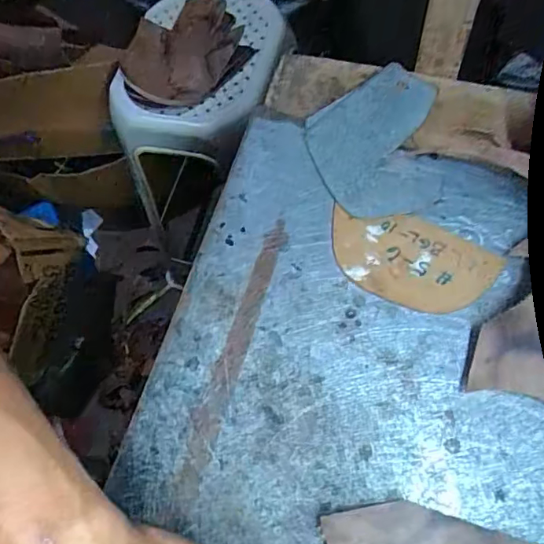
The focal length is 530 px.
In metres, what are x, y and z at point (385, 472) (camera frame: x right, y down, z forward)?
(0.075, 0.132, 0.351)

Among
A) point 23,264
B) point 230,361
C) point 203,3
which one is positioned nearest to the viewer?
point 230,361

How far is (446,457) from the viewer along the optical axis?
35.2cm

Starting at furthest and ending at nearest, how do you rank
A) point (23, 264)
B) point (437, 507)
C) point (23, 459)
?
1. point (23, 264)
2. point (437, 507)
3. point (23, 459)

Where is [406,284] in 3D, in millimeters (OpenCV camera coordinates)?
(101, 9, 400)

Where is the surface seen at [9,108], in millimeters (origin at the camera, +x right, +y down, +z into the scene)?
(-575, -358, 1171)

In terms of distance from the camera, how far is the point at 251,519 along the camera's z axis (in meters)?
0.34

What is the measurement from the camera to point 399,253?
40.9 cm

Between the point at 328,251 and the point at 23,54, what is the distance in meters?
1.11

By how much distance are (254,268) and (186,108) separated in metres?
0.52

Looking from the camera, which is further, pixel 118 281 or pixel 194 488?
pixel 118 281

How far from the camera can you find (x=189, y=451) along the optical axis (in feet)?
1.19

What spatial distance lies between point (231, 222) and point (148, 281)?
1026mm

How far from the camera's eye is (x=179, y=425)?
369mm

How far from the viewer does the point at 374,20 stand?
1.09m

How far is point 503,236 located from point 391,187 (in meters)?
0.09

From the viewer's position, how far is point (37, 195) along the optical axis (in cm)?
137.6

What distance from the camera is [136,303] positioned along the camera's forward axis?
1391 mm

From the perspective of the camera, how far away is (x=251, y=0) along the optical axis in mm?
960

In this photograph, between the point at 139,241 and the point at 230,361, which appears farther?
the point at 139,241

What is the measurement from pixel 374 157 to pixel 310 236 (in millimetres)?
85

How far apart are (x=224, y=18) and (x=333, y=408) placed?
2.469 feet

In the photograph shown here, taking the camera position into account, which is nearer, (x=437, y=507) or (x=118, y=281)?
(x=437, y=507)
